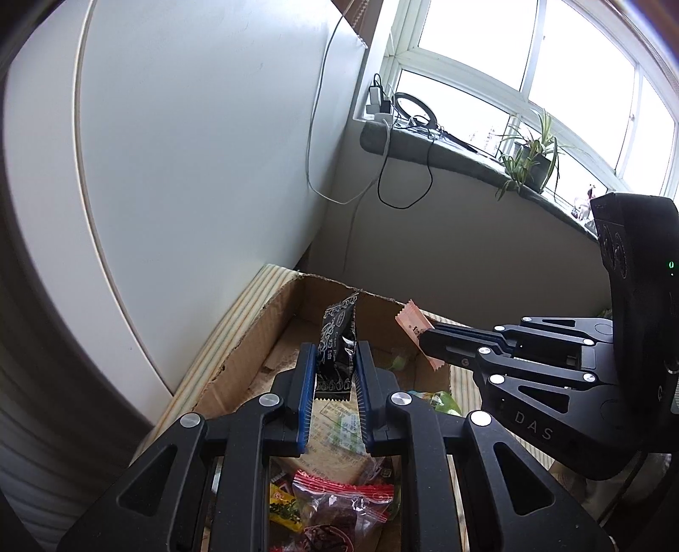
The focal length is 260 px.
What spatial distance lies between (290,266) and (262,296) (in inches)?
8.79

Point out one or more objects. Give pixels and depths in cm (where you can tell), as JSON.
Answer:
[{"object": "black snack packet", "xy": [338, 346], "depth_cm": 11.0}, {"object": "red-topped zip bag", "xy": [339, 510]}, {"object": "open cardboard box", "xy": [254, 339], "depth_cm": 21.2}, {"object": "plant", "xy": [530, 156], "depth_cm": 47.7}]

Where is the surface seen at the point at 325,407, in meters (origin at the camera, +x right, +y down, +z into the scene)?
(-0.007, 0.088, 0.171)

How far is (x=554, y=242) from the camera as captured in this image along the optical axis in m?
0.563

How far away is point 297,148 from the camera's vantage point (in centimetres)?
33.8

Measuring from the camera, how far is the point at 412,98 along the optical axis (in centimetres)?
91.6

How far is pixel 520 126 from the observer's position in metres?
0.936

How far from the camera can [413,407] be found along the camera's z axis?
7.3 centimetres

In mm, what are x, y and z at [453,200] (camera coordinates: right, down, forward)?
(307, -211, 602)

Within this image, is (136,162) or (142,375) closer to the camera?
(136,162)

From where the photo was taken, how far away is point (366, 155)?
0.595m

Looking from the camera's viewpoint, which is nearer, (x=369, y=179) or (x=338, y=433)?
(x=338, y=433)

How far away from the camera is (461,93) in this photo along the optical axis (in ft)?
3.143

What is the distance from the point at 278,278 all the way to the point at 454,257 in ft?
1.753

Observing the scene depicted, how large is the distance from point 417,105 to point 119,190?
4.028 feet

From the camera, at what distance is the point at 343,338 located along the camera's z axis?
0.113 m

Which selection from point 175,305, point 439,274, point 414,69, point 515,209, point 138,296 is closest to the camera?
point 138,296

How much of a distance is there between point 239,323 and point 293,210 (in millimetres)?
227
